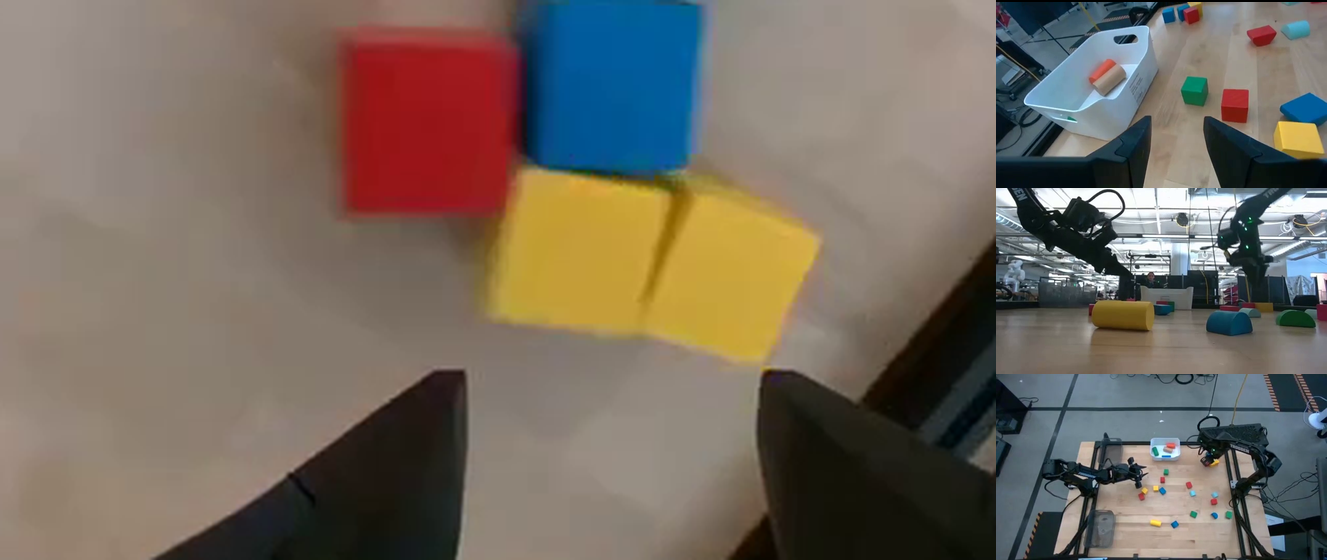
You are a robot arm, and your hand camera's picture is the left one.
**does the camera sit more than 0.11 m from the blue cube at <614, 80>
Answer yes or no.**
Yes.

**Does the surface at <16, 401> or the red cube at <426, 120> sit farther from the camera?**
The surface at <16, 401>.

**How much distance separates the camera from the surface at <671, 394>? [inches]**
8.2 in.

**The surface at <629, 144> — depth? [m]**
0.153 m.

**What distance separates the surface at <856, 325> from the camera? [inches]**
8.3 in.

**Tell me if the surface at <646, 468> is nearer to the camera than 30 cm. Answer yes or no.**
Yes.

